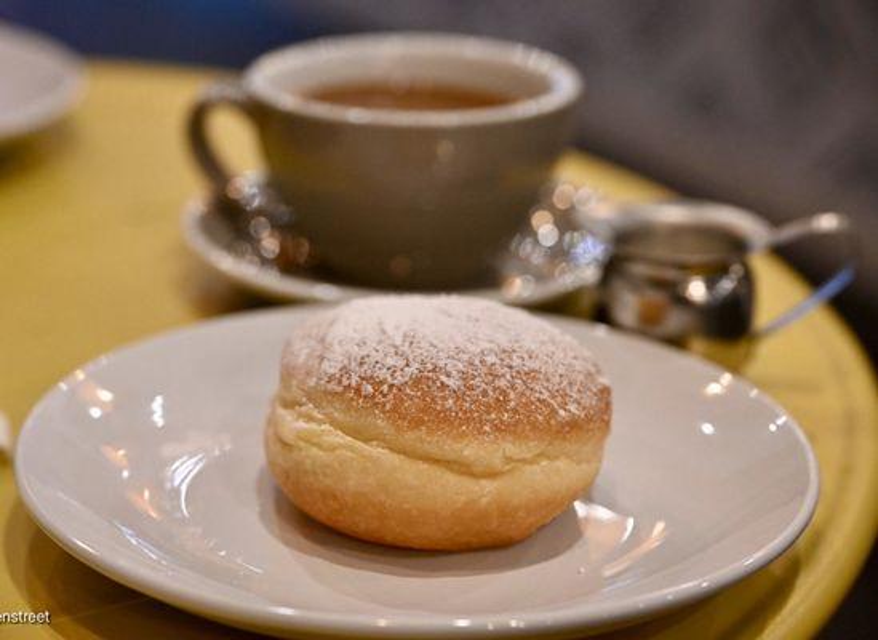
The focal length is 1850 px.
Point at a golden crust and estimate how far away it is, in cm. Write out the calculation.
Location: (435, 421)
Endpoints: (269, 418), (608, 424)
Size in the image = √((608 − 269)² + (424 − 418)²) = 339 px
Real size ≈ 8.7 cm
Depth = focal length × real size ÷ size in the image = 1850 × 8.7 ÷ 339 = 47.5 cm
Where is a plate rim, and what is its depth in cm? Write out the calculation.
Location: (411, 624)
Endpoints: (27, 509), (782, 548)
Size in the image = √((782 − 27)² + (548 − 509)²) = 756 px
Real size ≈ 17.6 cm
Depth = focal length × real size ÷ size in the image = 1850 × 17.6 ÷ 756 = 43.1 cm
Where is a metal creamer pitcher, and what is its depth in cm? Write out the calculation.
Location: (702, 269)
Endpoints: (603, 279), (850, 256)
Size in the image = √((850 − 603)² + (279 − 256)²) = 248 px
Real size ≈ 7.9 cm
Depth = focal length × real size ÷ size in the image = 1850 × 7.9 ÷ 248 = 58.9 cm
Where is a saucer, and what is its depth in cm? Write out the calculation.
Location: (514, 277)
Endpoints: (191, 248), (606, 258)
Size in the image = √((606 − 191)² + (258 − 248)²) = 415 px
Real size ≈ 14.7 cm
Depth = focal length × real size ÷ size in the image = 1850 × 14.7 ÷ 415 = 65.5 cm
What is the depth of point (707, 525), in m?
0.480
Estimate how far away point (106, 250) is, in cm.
66.7
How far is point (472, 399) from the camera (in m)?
0.472
